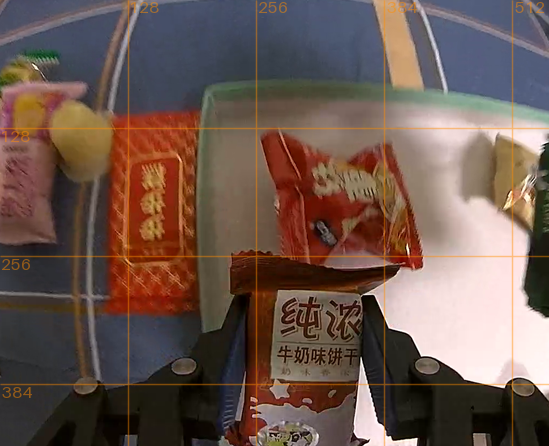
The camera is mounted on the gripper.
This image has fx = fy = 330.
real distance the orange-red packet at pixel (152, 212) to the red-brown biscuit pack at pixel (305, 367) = 4.4 inches.
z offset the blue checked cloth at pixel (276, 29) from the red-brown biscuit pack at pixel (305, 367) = 4.2 inches.
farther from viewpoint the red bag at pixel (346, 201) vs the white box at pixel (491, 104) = The white box.
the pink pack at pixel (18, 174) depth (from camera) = 5.6 inches.
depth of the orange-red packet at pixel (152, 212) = 6.5 inches.
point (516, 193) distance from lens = 6.2 inches.
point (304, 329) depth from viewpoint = 4.0 inches.
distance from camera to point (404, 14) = 8.7 inches.
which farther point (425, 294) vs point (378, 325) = Point (425, 294).
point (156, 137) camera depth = 7.0 inches.
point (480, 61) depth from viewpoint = 8.6 inches.
